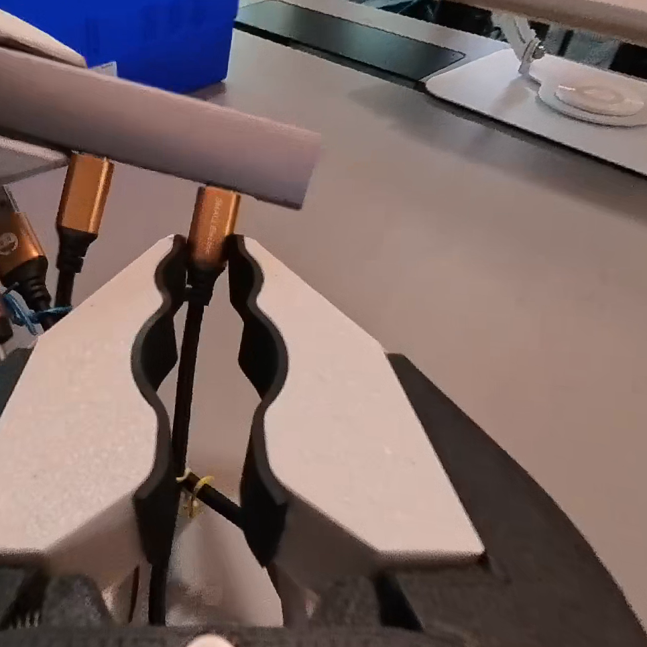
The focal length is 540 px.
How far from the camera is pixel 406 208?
0.345 meters

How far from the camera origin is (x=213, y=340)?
9.60 inches

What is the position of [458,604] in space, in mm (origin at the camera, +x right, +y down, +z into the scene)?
(13, 30, 65)

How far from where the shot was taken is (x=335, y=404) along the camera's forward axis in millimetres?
87

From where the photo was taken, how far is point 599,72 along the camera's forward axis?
1.728 feet

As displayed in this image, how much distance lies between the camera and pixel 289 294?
0.110 meters

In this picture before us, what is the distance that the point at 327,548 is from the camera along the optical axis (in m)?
0.070

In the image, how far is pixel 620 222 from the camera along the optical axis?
0.363 meters

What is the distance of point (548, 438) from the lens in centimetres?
23.9

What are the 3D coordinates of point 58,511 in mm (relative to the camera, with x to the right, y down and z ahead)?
(-33, 23, 63)

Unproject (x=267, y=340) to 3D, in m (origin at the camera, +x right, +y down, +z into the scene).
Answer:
(-0.011, 0.003, 0.101)

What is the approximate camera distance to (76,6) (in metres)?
0.301
